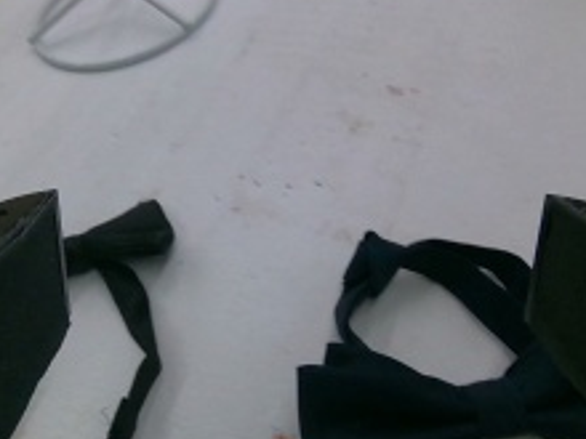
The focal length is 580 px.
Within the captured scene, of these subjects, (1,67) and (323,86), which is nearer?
(323,86)

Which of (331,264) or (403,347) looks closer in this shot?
(403,347)

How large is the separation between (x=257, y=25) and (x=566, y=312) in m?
0.31

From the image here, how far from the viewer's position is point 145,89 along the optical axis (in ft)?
1.12

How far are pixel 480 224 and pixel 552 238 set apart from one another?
16.0 cm

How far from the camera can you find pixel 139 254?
0.26 meters

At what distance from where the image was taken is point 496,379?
19.8 centimetres

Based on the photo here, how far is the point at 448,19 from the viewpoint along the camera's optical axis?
34.1 centimetres

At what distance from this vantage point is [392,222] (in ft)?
0.86

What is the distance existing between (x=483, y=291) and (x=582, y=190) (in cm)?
7.2

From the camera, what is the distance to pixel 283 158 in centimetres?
29.2

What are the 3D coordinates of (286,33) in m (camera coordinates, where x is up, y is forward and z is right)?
(0.116, 0.355, -0.005)

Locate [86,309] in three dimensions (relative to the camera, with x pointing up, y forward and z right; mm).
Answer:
(-40, 252, -92)

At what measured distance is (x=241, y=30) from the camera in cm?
36.2

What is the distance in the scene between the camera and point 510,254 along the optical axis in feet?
0.75

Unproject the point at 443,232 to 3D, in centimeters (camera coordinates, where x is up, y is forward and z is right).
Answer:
(-0.5, 25.5, 6.3)

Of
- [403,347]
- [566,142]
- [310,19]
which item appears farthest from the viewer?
[310,19]

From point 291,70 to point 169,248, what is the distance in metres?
0.13

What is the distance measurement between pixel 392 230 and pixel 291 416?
9.2 centimetres

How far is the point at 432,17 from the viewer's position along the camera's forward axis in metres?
0.34

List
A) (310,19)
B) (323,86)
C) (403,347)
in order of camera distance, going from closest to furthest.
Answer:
(403,347) → (323,86) → (310,19)

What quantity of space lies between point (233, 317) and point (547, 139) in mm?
167

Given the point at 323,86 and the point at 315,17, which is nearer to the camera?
the point at 323,86
